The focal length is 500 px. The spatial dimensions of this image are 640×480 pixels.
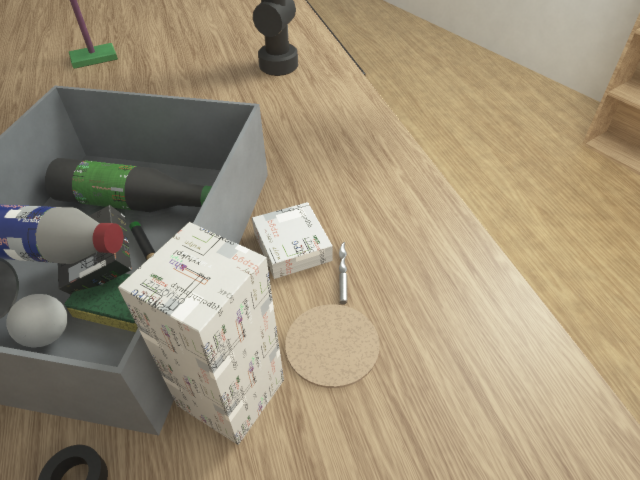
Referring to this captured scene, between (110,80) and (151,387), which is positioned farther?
(110,80)

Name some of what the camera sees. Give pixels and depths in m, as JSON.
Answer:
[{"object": "marker", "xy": [142, 240], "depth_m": 0.635}, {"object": "ball", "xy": [36, 320], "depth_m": 0.510}]

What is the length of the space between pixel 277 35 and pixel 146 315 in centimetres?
69.4

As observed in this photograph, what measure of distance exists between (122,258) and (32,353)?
16.9cm

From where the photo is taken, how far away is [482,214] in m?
1.98

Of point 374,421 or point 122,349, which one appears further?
point 122,349

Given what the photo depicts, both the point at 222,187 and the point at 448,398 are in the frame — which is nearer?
the point at 448,398

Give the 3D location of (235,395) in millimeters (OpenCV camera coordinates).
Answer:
(-71, 131, 421)

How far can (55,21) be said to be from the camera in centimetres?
114.6

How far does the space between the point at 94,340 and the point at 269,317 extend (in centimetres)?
24.6

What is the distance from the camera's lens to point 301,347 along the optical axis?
0.54m

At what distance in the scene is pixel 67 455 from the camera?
44.8 centimetres

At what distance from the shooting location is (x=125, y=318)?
538 millimetres

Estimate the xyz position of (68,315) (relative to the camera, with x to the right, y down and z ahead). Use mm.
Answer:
(-289, 87, 573)

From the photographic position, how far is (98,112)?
718 mm

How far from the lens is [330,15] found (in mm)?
3327

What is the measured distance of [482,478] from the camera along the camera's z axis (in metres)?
0.45

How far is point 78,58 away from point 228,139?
495mm
